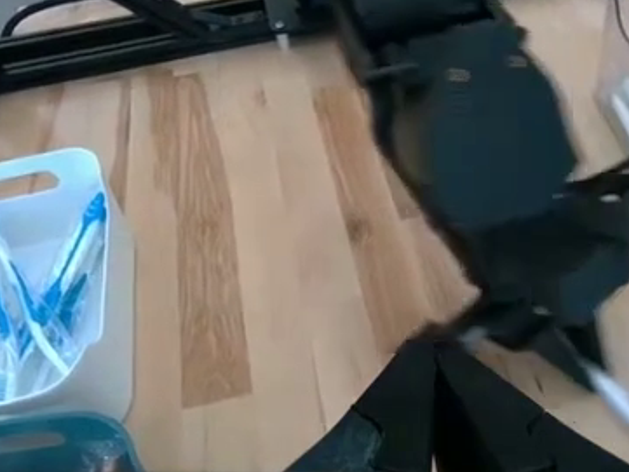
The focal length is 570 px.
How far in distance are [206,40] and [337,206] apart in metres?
0.282

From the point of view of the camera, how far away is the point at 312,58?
0.601 m

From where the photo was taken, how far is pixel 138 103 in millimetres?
594

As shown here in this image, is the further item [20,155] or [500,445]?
[20,155]

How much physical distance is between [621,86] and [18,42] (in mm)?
625

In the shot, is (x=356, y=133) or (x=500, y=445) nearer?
(x=500, y=445)

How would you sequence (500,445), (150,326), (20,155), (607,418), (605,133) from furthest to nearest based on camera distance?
1. (20,155)
2. (605,133)
3. (150,326)
4. (607,418)
5. (500,445)

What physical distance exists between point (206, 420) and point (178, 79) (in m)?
0.381

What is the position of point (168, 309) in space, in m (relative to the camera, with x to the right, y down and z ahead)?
(-0.105, 0.054, 0.424)

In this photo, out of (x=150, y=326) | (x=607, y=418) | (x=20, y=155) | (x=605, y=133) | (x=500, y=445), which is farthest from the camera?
(x=20, y=155)

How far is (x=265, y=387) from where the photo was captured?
370 mm

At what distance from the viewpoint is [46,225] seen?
1.496ft

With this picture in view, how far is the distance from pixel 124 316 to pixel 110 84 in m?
0.320

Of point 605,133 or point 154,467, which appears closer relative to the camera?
point 154,467

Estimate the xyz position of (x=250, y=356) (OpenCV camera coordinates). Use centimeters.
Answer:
(-4.3, 8.2, 38.8)

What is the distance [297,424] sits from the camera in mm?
350

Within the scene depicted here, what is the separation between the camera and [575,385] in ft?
1.099

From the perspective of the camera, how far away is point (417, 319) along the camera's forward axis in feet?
1.262

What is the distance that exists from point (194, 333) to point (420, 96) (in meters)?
0.258

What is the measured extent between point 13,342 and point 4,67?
0.371 m

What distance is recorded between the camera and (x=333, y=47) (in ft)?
2.001

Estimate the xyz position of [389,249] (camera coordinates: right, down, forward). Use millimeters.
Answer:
(58, 11, 427)

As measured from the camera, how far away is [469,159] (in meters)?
0.211
